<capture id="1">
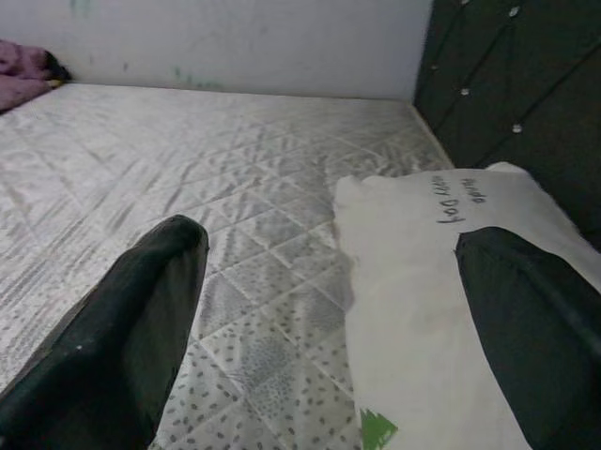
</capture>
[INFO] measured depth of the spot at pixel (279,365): 0.49 m
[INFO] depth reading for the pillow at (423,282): 0.42 m
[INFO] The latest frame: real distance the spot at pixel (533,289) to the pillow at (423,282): 0.36 m
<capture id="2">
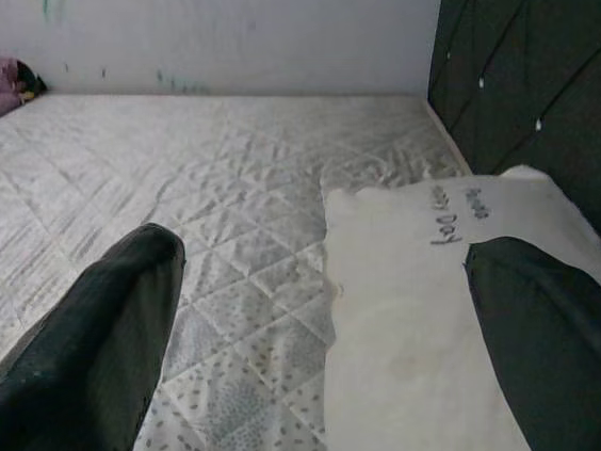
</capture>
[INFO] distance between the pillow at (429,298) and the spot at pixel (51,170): 0.90 m
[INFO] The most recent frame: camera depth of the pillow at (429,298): 0.41 m
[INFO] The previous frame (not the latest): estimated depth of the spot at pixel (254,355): 0.49 m
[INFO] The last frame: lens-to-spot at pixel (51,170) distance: 0.96 m
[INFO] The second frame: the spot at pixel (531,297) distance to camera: 0.08 m
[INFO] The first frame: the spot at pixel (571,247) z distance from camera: 0.43 m
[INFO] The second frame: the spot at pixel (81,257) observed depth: 0.70 m
